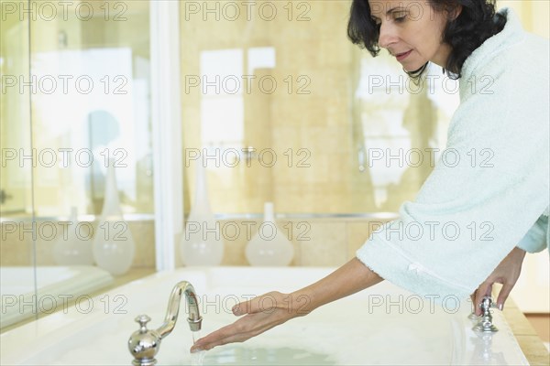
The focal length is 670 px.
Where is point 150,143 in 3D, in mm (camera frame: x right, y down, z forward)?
(-545, -175, 2941)

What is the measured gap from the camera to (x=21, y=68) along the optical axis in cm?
187

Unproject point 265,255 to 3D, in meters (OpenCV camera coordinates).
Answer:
(-0.04, 0.34, 3.11)

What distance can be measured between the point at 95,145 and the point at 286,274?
0.87 meters

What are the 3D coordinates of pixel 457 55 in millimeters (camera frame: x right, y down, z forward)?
(305, -213, 1116)

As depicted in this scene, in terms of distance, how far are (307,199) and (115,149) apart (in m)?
1.21

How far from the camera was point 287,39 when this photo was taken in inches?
139

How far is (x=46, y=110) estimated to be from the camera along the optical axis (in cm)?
204

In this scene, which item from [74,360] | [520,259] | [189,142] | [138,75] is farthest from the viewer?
[189,142]

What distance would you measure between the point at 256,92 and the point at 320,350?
1.97 metres

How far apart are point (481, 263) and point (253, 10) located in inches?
110

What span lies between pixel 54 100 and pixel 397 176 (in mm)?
1908

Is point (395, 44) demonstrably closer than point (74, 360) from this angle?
Yes

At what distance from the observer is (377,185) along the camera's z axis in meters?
3.46

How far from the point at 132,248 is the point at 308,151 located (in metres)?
1.16

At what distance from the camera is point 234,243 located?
132 inches

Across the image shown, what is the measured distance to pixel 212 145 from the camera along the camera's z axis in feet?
11.5

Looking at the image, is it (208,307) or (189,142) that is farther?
(189,142)

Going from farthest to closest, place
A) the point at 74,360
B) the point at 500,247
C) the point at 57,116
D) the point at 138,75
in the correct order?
the point at 138,75
the point at 57,116
the point at 74,360
the point at 500,247

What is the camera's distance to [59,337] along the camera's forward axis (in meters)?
1.64

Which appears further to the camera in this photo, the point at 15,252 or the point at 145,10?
the point at 145,10

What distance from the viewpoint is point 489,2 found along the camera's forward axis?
113 centimetres

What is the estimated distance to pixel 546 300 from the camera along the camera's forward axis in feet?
10.3
